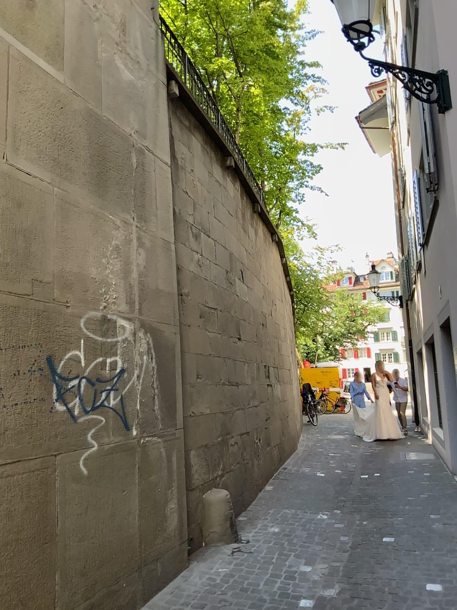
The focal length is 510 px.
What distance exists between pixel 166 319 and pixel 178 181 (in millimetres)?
1443

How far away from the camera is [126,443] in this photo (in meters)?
3.63

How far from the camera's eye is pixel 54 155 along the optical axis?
3.24m

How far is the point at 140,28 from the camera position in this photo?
4590 millimetres

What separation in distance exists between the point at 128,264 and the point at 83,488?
1632 mm

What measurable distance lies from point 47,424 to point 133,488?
1.03 m

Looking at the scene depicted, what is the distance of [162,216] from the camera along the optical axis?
445cm

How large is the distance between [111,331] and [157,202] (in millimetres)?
1348

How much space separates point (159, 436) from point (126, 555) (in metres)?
0.91

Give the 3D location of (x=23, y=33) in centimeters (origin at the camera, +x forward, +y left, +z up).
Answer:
(314, 127, 167)

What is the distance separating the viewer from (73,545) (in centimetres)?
302

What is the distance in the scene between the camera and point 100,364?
3428 mm

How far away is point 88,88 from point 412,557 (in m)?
4.47

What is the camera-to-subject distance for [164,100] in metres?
4.84

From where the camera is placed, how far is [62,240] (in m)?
3.21

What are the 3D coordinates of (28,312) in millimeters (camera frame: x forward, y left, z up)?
(2885, 1142, -51)

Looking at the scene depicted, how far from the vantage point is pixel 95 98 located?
3750 mm

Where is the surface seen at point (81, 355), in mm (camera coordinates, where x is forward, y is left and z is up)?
(3256, 953, -332)
